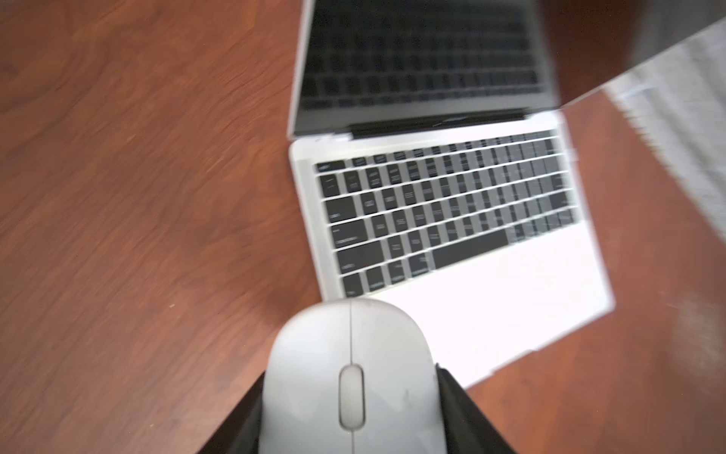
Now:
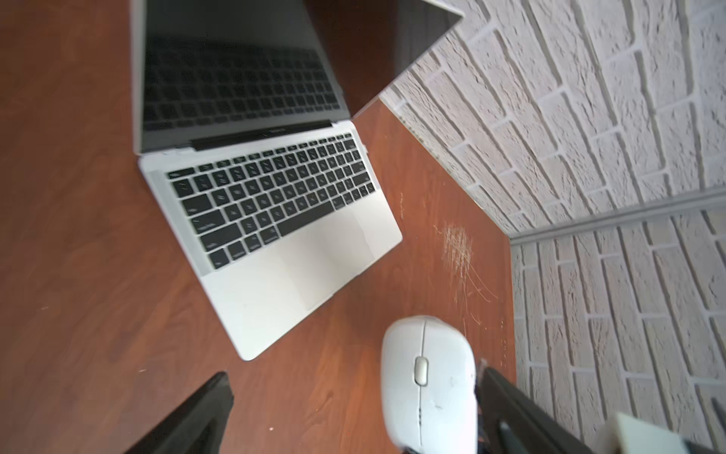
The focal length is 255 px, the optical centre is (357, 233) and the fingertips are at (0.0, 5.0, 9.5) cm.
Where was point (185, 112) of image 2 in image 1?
[349, 88]
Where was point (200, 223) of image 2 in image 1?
[339, 235]
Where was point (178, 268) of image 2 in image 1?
[305, 288]
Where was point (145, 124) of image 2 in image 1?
[302, 101]
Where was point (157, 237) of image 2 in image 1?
[291, 243]
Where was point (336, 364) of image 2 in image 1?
out of view
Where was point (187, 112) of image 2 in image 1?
[351, 89]
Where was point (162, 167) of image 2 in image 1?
[312, 156]
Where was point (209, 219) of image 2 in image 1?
[351, 231]
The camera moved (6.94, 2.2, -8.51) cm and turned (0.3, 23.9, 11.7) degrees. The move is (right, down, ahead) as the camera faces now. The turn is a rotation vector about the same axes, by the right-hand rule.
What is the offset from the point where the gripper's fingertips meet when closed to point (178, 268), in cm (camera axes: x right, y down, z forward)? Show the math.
Match in image 1: (305, 288)
Lens distortion: small
Without the rotation = (305, 288) rotated by (-0.3, -23.9, -11.7) degrees = (193, 323)
Parallax in y = 323 − 268 = 55 px
Pixels from centre = 323 − 233 = 90 px
Depth = (focal length × move down − pixels from centre × move ahead) ÷ parallax = (255 × 2.2 − 90 × (-8.51)) ÷ 55 = (561 − (-765.9)) ÷ 55 = 1326.9 ÷ 55 = 24.1 cm
Right of the camera ≈ -16.9 cm
Down from the camera ≈ 3.1 cm
From the fingertips = (right, down, depth) − fingertips = (-16.9, 3.1, 24.1) − (0.0, 5.0, 9.5) = (-16.9, -1.9, 14.6) cm
Between the fingers? no
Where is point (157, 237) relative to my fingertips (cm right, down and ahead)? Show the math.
Match in image 1: (291, 243)
Lens distortion: small
Without the rotation = (291, 243) rotated by (-0.3, -23.9, -11.7) degrees = (161, 276)
Parallax in y = 276 − 237 = 39 px
Pixels from centre = 276 − 233 = 43 px
Depth = (focal length × move down − pixels from centre × move ahead) ÷ parallax = (255 × 2.2 − 43 × (-8.51)) ÷ 39 = (561 − (-365.93)) ÷ 39 = 926.93 ÷ 39 = 23.8 cm
Right of the camera = (x − centre x) × depth ÷ focal length = (157 − 357) × 23.8 ÷ 255 = -18.7 cm
Down from the camera = (y − centre y) × depth ÷ focal length = (237 − 233) × 23.8 ÷ 255 = 0.4 cm
From the fingertips = (right, down, depth) − fingertips = (-18.7, 0.4, 23.8) − (0.0, 5.0, 9.5) = (-18.7, -4.6, 14.3) cm
Between the fingers? no
